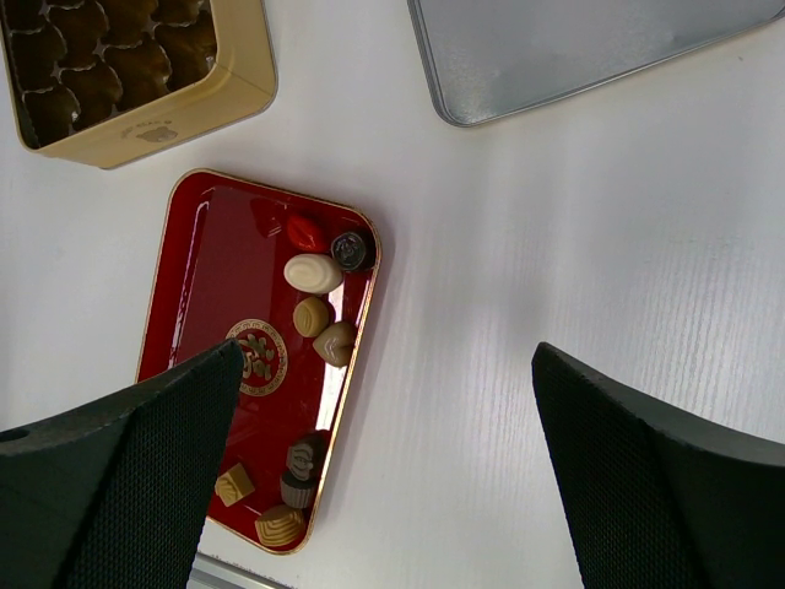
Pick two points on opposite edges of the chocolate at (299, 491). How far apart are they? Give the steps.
Physical size ≈ 2.3 cm
Edge pixels: (281, 486), (314, 496)
Size in pixels = √((314 - 281)² + (496 - 486)²) = 34 px
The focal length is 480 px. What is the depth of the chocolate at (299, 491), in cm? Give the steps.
Depth = focal length × physical size / size in pixels = 480 × 2.3 / 34 = 32.5 cm
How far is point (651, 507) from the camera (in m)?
0.08
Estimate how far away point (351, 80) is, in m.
0.31
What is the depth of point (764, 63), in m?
0.23
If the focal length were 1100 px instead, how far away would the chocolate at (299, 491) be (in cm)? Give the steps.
Depth = focal length × physical size / size in pixels = 1100 × 2.3 / 34 = 74.4 cm
